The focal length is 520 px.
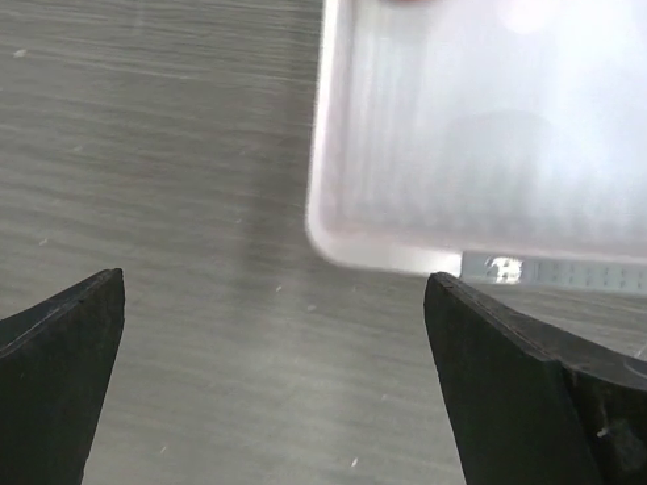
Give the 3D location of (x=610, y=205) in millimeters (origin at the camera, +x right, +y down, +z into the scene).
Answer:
(153, -20, 288)

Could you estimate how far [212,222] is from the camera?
0.999ft

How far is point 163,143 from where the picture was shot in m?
0.306

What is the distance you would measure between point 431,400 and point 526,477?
212 millimetres

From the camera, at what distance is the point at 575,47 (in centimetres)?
29.0

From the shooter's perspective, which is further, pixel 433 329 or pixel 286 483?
pixel 286 483

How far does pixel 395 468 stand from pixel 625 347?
0.142m

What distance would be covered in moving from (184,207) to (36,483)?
0.223 meters

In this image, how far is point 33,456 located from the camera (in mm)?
93

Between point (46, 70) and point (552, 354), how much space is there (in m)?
0.332

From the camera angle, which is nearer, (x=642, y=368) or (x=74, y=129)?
(x=642, y=368)

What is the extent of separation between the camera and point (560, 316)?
295mm

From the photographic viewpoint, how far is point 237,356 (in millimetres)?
304

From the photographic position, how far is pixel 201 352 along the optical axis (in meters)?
0.305

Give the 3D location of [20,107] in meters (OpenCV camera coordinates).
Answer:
(-0.194, -0.087, 0.310)

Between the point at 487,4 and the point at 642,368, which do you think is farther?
the point at 487,4

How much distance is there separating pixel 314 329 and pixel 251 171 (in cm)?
9.9

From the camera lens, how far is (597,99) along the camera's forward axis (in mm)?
288

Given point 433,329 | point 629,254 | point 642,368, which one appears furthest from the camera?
point 629,254

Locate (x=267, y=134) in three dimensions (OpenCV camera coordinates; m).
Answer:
(-0.033, -0.064, 0.302)

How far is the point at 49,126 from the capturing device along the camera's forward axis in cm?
30.9

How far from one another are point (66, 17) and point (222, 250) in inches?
7.10

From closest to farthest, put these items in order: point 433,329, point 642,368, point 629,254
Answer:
point 642,368, point 433,329, point 629,254
